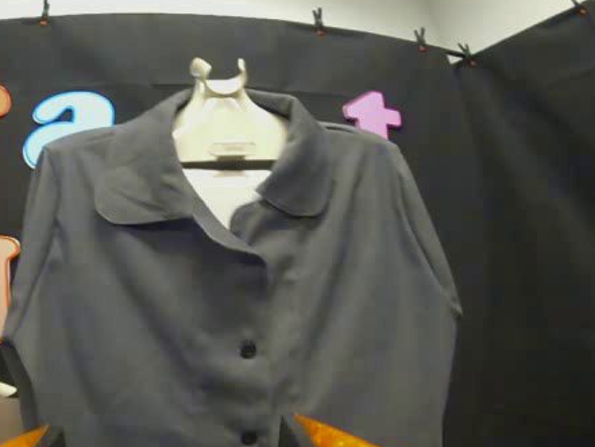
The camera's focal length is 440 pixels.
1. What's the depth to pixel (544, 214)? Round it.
113 cm
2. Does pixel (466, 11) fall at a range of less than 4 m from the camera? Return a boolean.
true
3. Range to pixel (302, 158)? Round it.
43 cm
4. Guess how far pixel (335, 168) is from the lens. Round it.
46 cm
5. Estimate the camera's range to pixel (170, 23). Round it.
110 cm
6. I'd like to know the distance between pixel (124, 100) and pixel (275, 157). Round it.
74 cm
